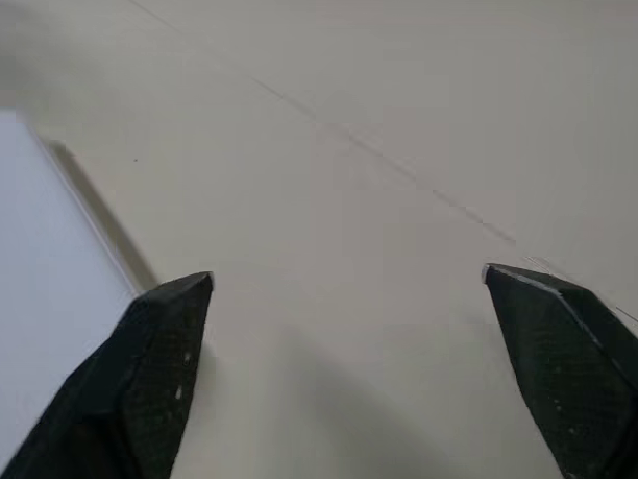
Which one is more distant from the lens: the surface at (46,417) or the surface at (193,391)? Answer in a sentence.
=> Comparing the surface at (193,391) and the surface at (46,417), the more distant object is the surface at (193,391).
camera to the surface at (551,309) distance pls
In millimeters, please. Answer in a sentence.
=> The distance between the lens and the surface at (551,309) is 74 mm.
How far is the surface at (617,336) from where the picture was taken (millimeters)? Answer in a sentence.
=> The camera sees the surface at (617,336) at a depth of 64 mm.
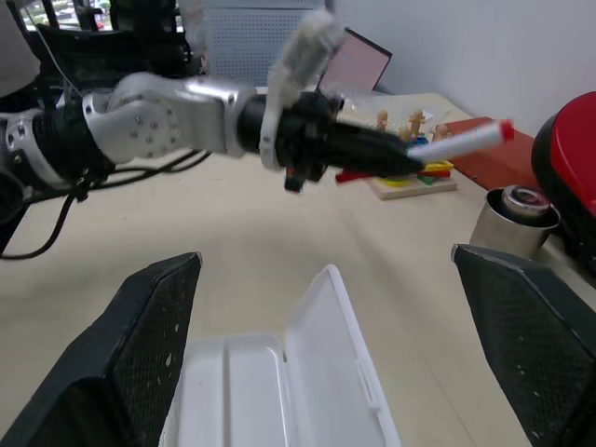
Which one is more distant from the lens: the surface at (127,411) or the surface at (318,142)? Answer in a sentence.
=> Comparing the surface at (318,142) and the surface at (127,411), the more distant object is the surface at (318,142).
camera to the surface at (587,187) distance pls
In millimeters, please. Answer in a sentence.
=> The distance between the lens and the surface at (587,187) is 372 mm.
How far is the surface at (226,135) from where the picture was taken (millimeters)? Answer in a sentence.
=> The camera sees the surface at (226,135) at a depth of 282 mm.
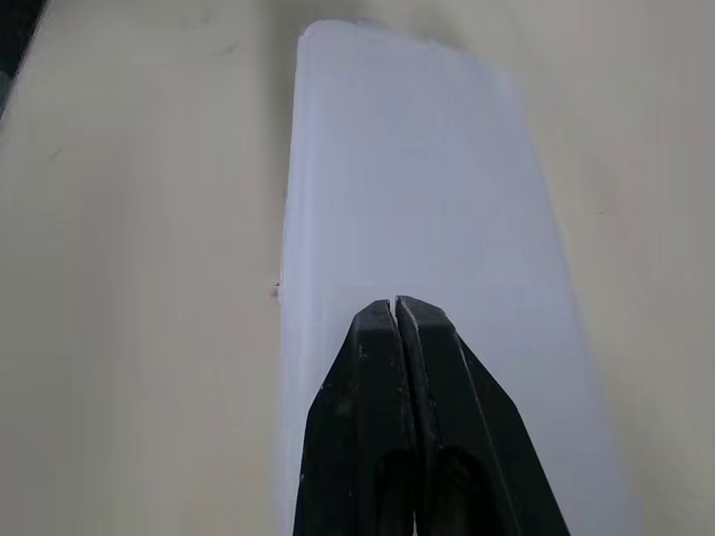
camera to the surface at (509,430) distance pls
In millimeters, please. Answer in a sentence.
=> The distance between the lens and the surface at (509,430) is 61 mm.
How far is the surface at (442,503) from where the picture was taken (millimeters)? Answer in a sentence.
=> The camera sees the surface at (442,503) at a depth of 59 mm.
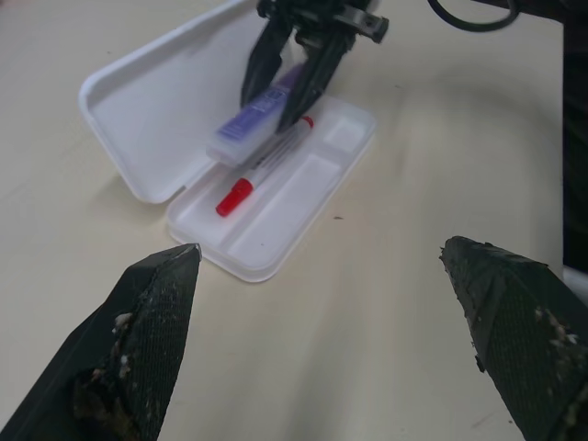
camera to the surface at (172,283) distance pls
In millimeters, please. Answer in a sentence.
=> The distance between the lens and the surface at (172,283) is 81 mm.
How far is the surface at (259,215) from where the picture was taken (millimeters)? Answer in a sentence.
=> The camera sees the surface at (259,215) at a depth of 267 mm.
